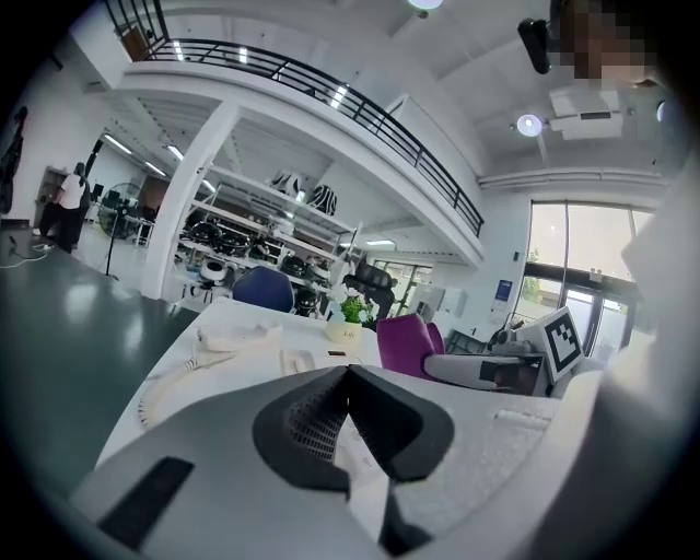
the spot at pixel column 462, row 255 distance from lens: 10.4 ft
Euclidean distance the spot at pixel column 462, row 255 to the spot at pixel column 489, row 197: 6.9 ft
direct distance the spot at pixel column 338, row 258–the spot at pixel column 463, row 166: 12.6 ft
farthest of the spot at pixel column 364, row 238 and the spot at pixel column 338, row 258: the spot at pixel column 364, row 238
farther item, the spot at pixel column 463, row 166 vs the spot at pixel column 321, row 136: the spot at pixel column 463, row 166
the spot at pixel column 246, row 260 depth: 5.5 ft
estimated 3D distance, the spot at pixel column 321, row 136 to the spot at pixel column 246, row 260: 5.5 ft
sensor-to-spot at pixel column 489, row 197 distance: 10.9 ft
